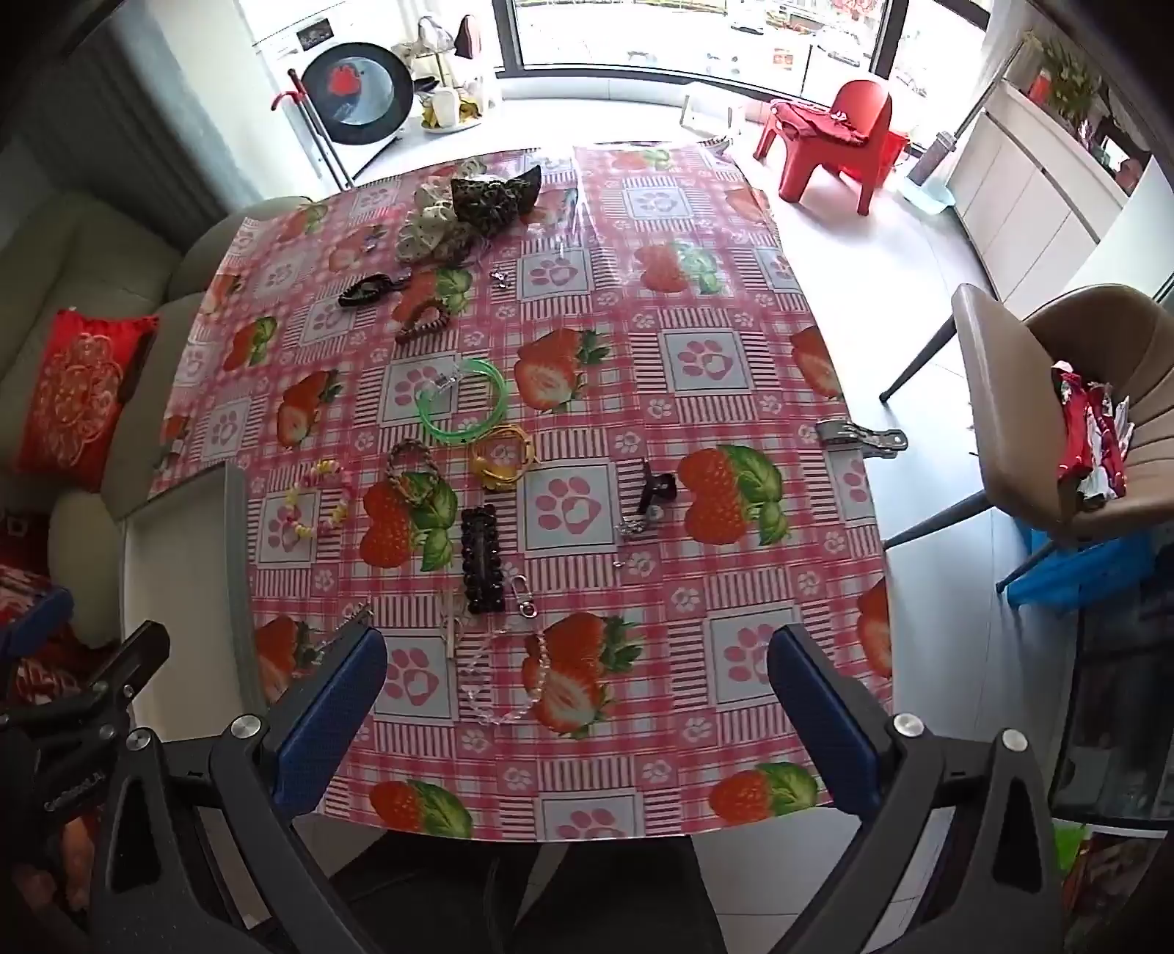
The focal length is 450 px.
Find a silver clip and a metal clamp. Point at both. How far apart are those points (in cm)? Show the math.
Silver clip: pixel (519, 584), depth ≈ 32.4 cm
Metal clamp: pixel (837, 432), depth ≈ 34.0 cm
Gap across the image ≈ 29.2 cm
Depth gap = 34.0 - 32.4 = 1.6 cm
Distance = sqrt(gap across the image^2 + depth gap^2) = sqrt(29.2^2 + 1.6^2) = 29.2 cm
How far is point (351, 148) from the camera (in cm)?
128.2
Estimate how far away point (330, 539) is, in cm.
34.6
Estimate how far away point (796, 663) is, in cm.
9.4
